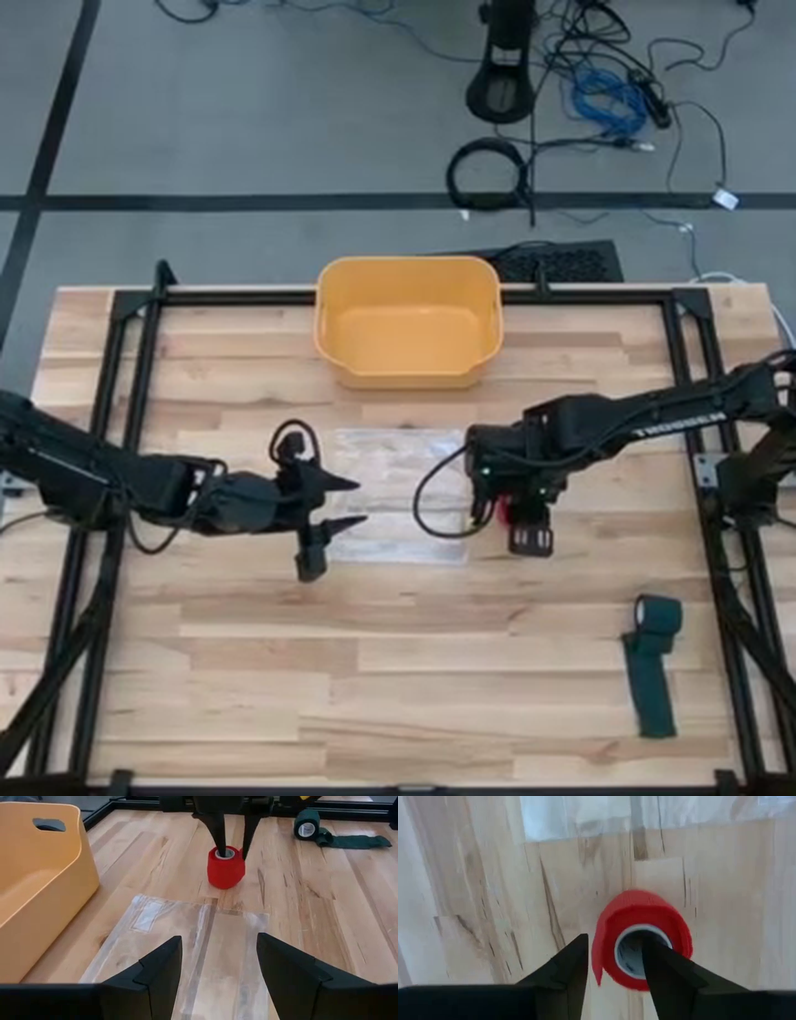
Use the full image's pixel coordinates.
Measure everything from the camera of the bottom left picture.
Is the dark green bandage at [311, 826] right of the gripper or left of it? Right
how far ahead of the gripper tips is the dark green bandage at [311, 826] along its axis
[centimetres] Approx. 35 cm
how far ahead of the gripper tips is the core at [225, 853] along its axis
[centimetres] Approx. 22 cm
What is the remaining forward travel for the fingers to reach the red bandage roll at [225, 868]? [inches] Approx. 9 in
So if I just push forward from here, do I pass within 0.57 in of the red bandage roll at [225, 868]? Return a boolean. False
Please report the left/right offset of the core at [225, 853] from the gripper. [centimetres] 3 cm to the right
